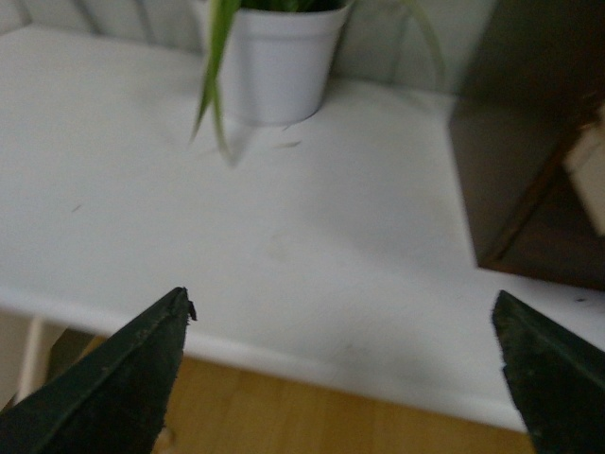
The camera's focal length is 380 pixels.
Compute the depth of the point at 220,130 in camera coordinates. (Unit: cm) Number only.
36.9
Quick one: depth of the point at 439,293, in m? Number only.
0.305
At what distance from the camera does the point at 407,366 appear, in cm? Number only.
25.7
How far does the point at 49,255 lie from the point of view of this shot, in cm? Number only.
30.4
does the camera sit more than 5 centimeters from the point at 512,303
Yes
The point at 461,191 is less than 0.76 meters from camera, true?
Yes
